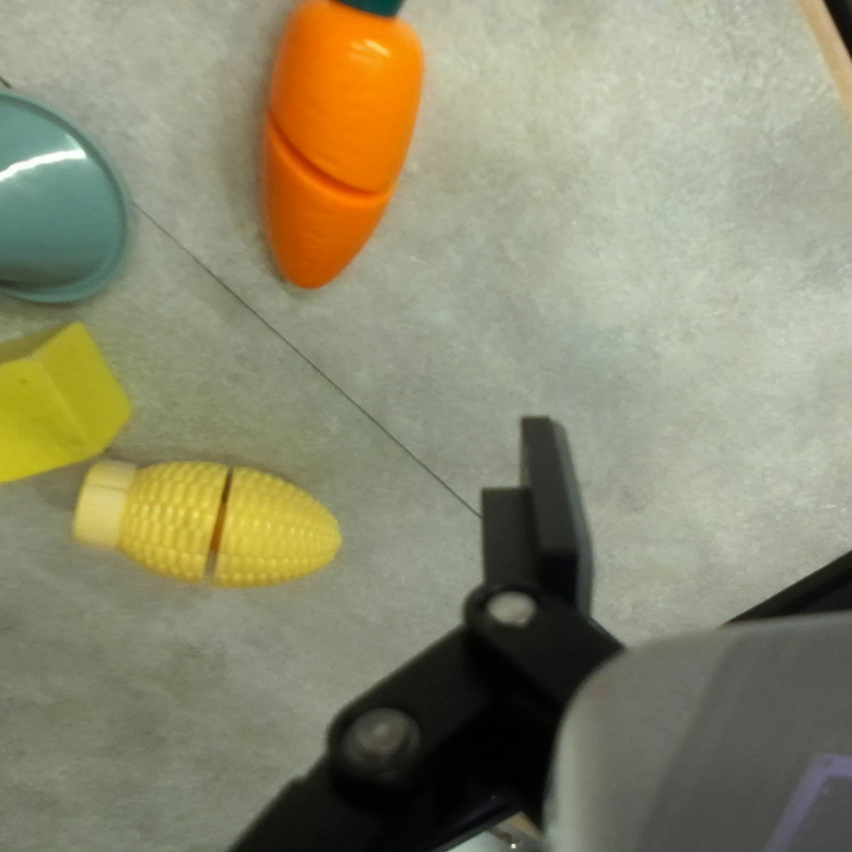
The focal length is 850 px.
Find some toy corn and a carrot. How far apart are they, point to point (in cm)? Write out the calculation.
Toy corn: pixel (245, 526), depth ~ 25.1 cm
Carrot: pixel (345, 126), depth ~ 18.9 cm
Gap across the image ~ 10.4 cm
Depth gap = 25.1 - 18.9 = 6.2 cm
Distance = sqrt(gap across the image**2 + depth gap**2) = sqrt(10.4**2 + 6.2**2) = 12.1 cm
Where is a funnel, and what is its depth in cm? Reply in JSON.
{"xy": [18, 197], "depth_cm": 19.7}
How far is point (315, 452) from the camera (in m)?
0.277
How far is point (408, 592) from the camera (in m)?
0.318
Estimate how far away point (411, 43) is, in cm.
19.2
